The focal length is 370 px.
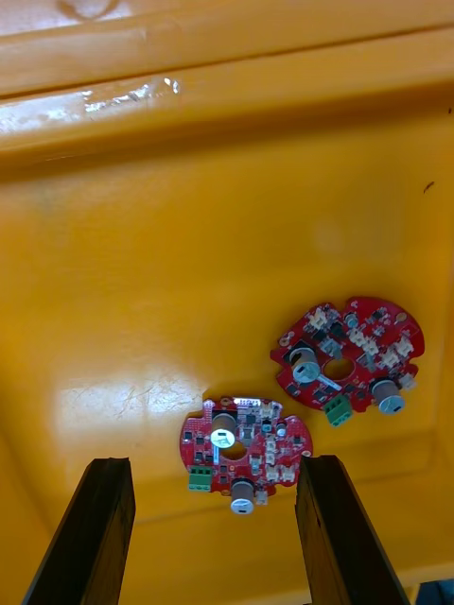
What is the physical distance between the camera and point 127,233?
0.20 meters

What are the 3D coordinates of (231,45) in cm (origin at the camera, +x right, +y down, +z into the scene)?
(0.4, -7.7, 11.4)

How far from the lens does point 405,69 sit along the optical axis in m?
0.12

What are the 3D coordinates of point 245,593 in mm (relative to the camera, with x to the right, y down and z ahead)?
(20, 217, 265)

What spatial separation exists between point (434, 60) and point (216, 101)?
0.240 ft

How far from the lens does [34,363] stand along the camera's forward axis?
0.23 metres

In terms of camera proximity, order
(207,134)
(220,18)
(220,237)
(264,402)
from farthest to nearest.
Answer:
(264,402)
(220,237)
(207,134)
(220,18)

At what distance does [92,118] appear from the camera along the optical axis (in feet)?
0.39

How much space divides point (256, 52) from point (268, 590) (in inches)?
12.87

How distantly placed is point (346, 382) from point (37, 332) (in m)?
0.20

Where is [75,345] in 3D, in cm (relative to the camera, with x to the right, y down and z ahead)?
(-8.6, 3.2, 22.4)

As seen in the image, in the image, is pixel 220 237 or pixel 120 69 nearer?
pixel 120 69

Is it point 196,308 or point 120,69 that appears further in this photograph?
point 196,308

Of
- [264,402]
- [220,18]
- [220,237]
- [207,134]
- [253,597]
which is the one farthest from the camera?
[253,597]

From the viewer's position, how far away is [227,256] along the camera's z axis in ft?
0.69

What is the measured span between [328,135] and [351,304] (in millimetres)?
92

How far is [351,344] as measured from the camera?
22.5 centimetres

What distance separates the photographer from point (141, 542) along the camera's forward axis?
286mm

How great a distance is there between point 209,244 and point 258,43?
0.346 feet

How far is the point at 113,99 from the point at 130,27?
0.82 inches

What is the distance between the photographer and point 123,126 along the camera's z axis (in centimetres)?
12.2

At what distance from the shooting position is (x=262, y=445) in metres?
0.25
